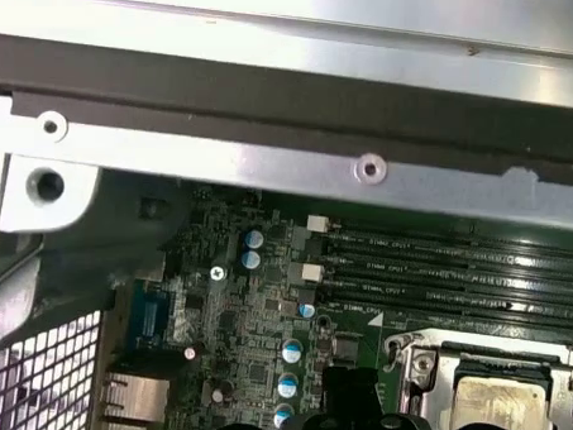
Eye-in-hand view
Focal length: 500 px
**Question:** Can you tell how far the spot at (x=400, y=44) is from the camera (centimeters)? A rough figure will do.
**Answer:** 25

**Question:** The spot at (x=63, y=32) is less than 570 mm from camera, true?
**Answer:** Yes

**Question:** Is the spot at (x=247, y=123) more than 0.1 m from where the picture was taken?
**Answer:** No

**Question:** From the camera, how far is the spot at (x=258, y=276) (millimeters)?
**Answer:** 226

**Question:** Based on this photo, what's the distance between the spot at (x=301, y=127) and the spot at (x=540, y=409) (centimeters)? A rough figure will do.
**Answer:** 20

